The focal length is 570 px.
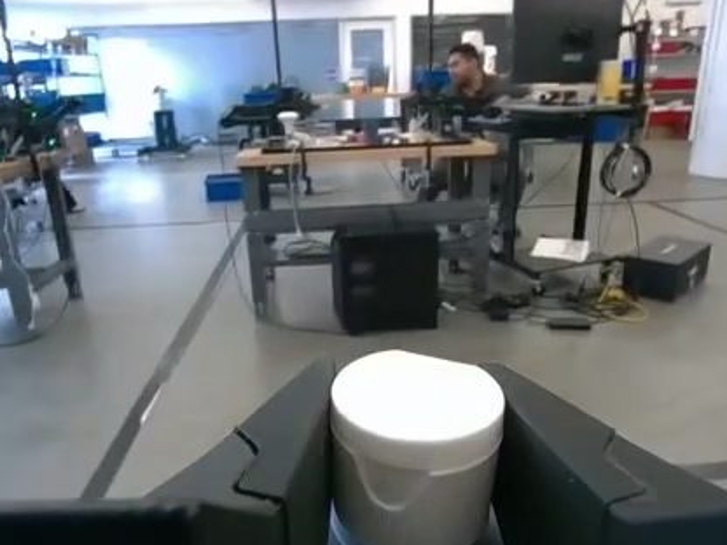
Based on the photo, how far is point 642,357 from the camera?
238.4 centimetres

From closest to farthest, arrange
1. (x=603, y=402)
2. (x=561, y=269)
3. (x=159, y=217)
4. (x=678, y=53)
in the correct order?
1. (x=603, y=402)
2. (x=561, y=269)
3. (x=159, y=217)
4. (x=678, y=53)

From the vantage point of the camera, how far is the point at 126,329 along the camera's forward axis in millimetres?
2768

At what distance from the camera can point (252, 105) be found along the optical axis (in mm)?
2784

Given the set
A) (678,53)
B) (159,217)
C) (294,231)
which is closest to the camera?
(294,231)

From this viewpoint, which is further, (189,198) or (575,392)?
(189,198)

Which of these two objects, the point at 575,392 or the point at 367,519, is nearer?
the point at 367,519

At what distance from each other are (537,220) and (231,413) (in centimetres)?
286.4

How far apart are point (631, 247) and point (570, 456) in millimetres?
3778

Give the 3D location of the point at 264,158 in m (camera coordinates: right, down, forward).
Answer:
(-0.446, -0.514, 2.560)

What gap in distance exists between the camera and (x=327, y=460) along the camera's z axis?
0.281 feet

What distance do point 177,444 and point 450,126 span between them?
204.0 cm

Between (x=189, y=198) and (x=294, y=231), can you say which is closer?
(x=294, y=231)

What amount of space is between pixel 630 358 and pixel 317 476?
257.5 cm

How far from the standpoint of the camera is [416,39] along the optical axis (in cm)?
560.4

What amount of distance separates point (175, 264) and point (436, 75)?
2.001m

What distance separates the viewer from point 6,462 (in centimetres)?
181.5

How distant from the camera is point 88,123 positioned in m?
5.761

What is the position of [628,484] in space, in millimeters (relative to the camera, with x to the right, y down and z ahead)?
(29, 23, 61)

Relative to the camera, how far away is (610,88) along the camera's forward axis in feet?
9.195

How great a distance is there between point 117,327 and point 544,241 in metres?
2.403

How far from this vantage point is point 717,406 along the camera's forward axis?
2018 mm

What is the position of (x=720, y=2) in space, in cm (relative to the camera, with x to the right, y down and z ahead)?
(307.6, -232.4, 493.5)
